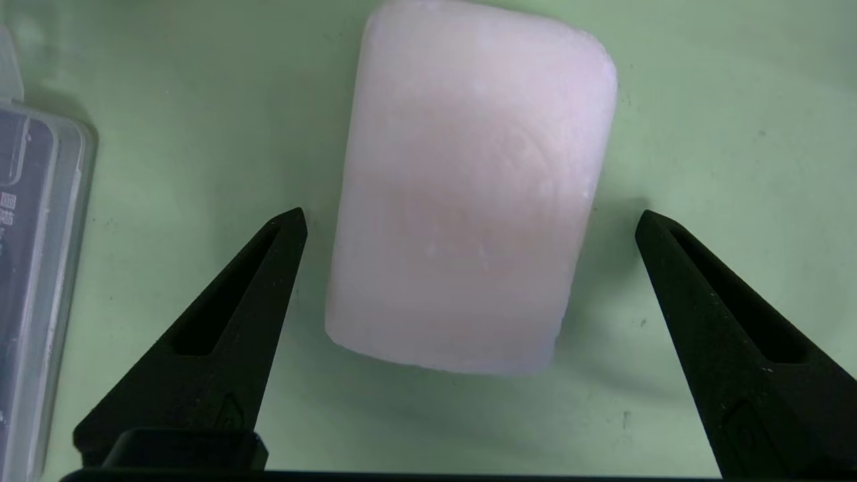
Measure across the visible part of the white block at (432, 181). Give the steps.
Physical size ≈ 6.2 cm
Edges: (344, 167), (591, 209)
Size in pixels = √((591 - 344)² + (209 - 167)²) = 251 px
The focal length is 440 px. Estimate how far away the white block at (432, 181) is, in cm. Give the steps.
Distance = focal length × physical size / size in pixels = 440 × 6.2 / 251 = 10.9 cm
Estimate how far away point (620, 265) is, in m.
0.14
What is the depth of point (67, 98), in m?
0.13
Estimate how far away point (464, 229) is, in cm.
10.6
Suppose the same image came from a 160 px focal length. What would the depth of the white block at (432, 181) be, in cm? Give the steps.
Distance = focal length × physical size / size in pixels = 160 × 6.2 / 251 = 4.0 cm
